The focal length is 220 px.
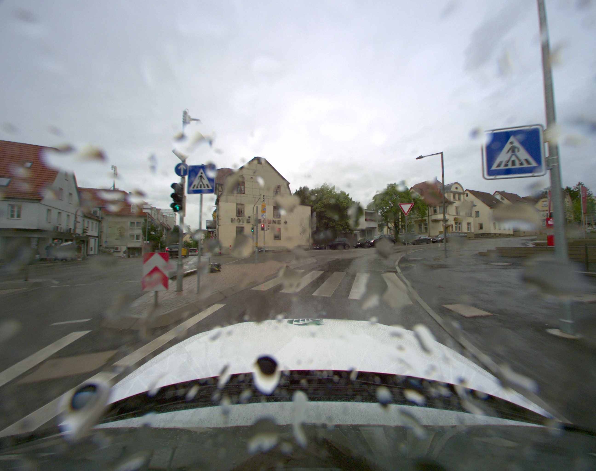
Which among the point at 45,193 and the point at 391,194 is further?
the point at 391,194

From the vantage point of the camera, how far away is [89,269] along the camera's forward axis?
404 centimetres

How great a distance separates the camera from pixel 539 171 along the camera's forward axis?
11.5ft

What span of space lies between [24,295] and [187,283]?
17.8 ft

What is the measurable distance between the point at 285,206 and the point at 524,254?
25.4 m

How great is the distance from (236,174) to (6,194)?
28.6 m

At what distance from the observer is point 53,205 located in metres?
23.0

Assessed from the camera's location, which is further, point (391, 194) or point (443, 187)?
point (391, 194)

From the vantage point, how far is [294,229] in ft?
107

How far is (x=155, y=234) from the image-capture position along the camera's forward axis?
49.7 m

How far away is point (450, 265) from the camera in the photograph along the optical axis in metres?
9.64

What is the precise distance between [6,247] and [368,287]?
31.8m

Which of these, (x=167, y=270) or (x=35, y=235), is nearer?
(x=167, y=270)

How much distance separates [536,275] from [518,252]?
571cm

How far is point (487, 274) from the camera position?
7729mm

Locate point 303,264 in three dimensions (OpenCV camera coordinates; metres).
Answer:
(0.06, 1.57, 11.81)

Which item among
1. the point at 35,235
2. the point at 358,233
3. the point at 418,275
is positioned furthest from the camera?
the point at 358,233

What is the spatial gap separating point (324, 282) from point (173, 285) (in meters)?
4.40

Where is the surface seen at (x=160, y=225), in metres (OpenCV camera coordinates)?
(-37.14, -2.17, 58.50)

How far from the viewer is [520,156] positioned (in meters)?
3.60

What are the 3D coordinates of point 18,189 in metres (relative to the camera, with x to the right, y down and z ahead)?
(-26.43, -4.14, 20.79)

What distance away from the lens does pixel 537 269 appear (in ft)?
25.8

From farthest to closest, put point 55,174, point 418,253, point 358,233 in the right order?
point 358,233 > point 55,174 > point 418,253
